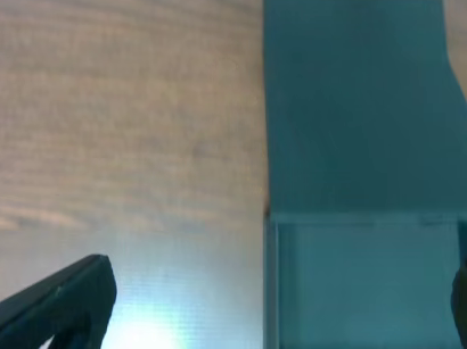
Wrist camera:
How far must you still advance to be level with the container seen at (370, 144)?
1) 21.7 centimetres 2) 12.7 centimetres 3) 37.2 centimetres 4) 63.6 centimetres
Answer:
1
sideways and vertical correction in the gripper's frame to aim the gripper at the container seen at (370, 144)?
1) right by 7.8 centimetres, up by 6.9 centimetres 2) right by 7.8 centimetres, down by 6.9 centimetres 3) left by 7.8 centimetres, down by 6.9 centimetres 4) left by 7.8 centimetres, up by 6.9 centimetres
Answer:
2
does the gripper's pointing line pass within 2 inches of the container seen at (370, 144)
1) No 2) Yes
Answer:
1
